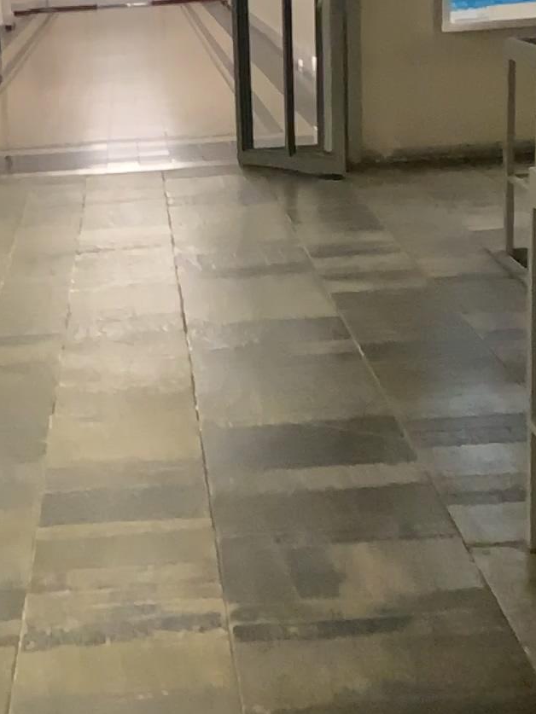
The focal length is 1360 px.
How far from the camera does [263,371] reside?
4431 millimetres

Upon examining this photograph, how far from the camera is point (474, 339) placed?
4708mm

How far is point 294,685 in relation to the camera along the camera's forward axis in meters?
2.70

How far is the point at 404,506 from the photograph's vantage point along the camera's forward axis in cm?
349

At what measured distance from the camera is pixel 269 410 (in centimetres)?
411

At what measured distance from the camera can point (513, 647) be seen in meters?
2.83
